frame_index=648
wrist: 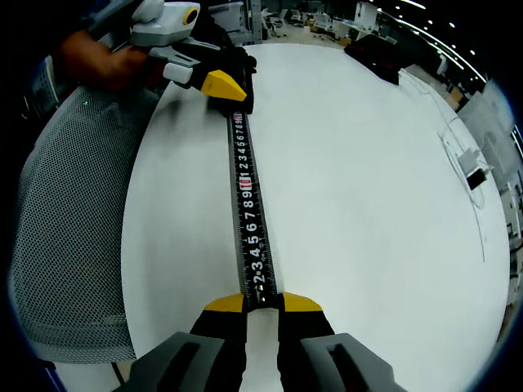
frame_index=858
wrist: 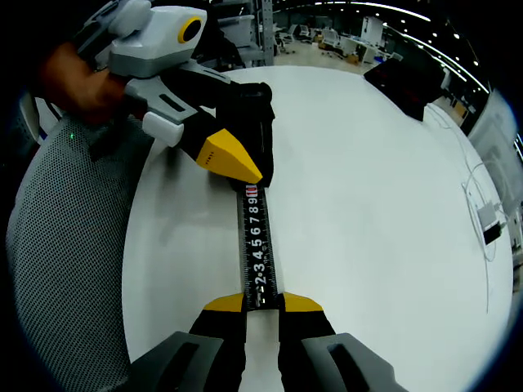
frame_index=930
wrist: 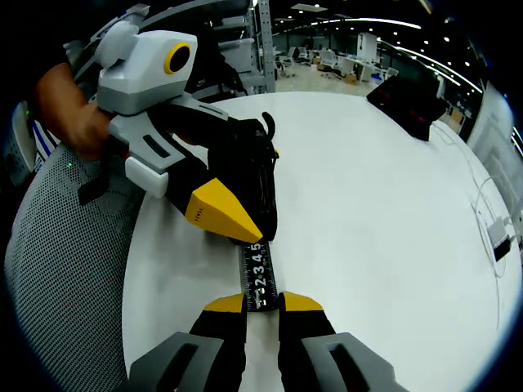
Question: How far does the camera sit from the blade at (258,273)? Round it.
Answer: 0.12 m

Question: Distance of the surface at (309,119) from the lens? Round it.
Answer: 0.27 m

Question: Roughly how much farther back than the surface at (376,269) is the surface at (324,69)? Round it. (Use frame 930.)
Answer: 2.66 m

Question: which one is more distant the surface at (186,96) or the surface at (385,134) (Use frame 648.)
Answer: the surface at (186,96)

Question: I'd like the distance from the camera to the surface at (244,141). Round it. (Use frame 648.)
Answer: 0.16 m

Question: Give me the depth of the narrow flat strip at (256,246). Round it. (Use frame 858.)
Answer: 0.12 m

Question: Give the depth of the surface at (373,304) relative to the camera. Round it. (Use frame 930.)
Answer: 0.11 m

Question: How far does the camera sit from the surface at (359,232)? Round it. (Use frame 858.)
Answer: 0.14 m

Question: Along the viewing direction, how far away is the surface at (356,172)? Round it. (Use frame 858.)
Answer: 0.18 m

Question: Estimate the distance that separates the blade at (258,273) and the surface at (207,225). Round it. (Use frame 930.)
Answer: 0.05 m

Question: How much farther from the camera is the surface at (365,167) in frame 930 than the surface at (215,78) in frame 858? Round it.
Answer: 0.05 m

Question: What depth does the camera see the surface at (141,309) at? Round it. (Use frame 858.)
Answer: 0.11 m

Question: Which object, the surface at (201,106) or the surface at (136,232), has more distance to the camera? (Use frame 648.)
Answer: the surface at (201,106)

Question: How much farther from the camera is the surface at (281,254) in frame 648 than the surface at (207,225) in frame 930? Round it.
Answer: 0.03 m

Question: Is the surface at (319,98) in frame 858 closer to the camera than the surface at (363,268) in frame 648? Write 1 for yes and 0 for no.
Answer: 0

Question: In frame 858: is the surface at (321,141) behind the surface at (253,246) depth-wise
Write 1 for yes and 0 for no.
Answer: 1

